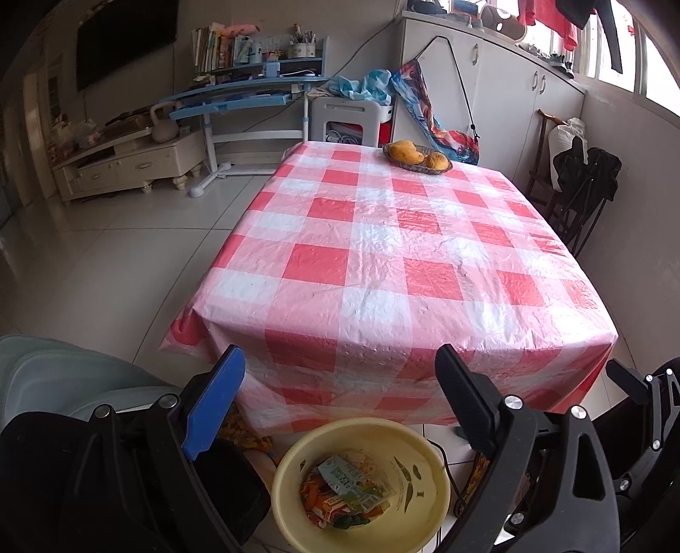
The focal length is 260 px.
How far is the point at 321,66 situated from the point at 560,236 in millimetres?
1593

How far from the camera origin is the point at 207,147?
1255 millimetres

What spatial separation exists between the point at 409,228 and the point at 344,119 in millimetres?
1053

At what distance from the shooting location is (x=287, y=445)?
448 mm

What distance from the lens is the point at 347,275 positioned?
0.773 feet

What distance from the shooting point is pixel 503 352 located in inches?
7.23

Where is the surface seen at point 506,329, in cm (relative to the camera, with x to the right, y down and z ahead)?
(15.0, 4.8, 19.6)

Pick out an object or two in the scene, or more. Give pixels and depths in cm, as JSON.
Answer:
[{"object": "red-and-white checked tablecloth", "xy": [382, 255], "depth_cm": 26.1}, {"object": "yellow plastic bin", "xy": [293, 450], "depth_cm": 25.6}]

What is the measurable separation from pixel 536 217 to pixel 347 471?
564 millimetres

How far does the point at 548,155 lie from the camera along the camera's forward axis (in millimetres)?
1030

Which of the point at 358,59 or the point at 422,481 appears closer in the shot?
the point at 422,481

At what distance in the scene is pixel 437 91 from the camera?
96.6 cm

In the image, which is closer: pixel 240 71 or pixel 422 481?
pixel 422 481

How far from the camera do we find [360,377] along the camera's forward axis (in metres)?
0.225

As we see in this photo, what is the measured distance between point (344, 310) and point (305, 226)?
125 mm

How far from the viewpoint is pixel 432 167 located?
17.22 inches

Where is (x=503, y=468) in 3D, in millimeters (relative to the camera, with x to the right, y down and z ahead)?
(40, 46, 40)

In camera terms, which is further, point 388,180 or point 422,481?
point 388,180
